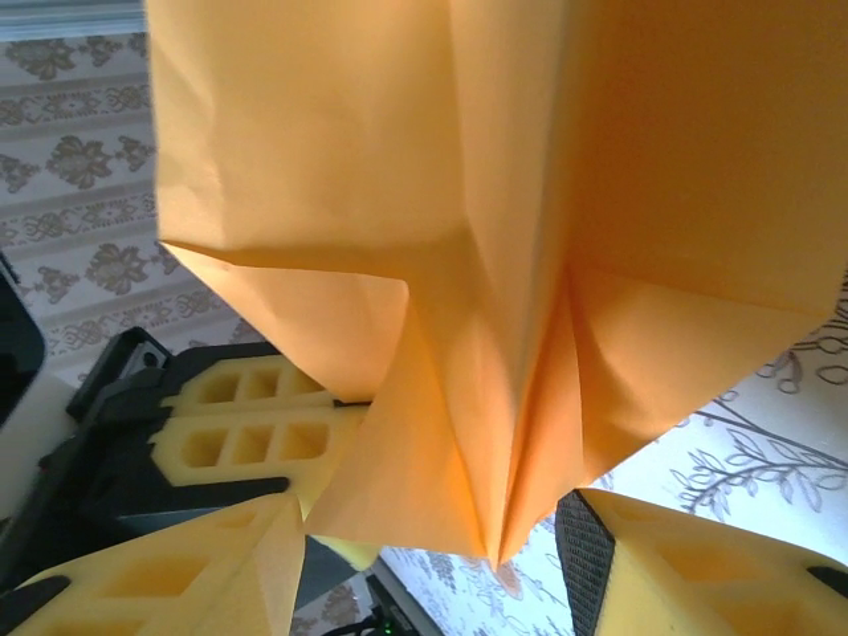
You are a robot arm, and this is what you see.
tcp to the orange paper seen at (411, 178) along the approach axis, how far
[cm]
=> 1.4 centimeters
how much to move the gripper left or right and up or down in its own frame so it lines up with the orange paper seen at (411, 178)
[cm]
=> left: 0.4 centimeters, up: 5.7 centimeters
